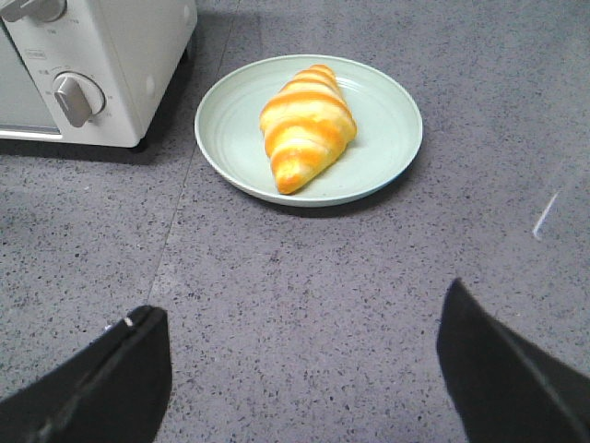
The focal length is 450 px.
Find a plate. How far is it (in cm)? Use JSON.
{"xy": [385, 145], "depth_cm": 40.5}
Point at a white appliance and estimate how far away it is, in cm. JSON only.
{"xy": [88, 65], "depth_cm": 31.2}
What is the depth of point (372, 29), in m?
0.547
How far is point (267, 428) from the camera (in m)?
0.261
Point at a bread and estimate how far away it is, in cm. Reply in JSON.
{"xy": [308, 126], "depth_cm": 36.4}
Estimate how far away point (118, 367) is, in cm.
8.8
